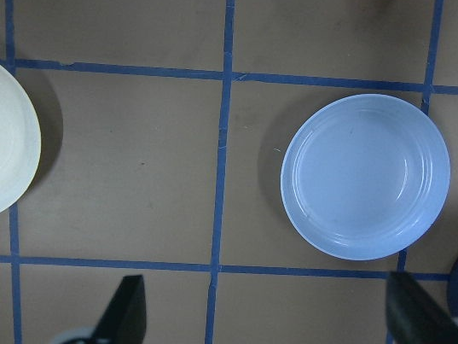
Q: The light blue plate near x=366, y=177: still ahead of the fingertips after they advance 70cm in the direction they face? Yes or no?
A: No
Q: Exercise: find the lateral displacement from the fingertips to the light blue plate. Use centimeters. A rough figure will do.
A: right: 15
